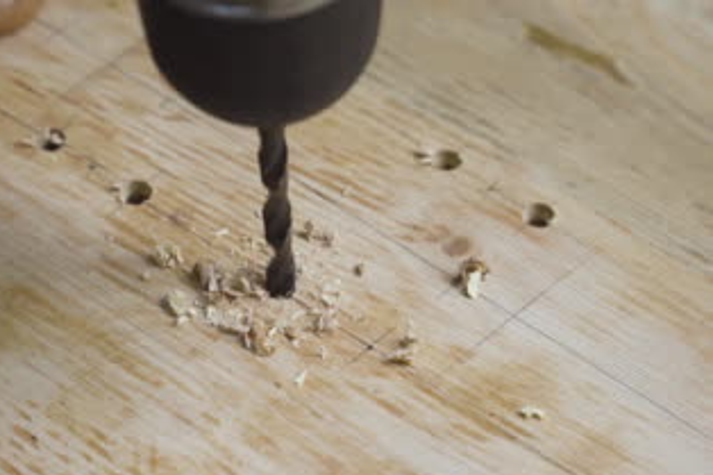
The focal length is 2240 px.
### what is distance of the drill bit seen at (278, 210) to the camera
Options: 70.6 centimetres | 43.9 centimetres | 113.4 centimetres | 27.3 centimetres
43.9 centimetres

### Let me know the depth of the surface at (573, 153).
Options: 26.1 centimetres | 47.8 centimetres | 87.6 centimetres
47.8 centimetres

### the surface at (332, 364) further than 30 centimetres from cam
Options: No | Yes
Yes

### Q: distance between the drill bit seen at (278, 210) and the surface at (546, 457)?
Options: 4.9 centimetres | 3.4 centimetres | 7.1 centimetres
7.1 centimetres

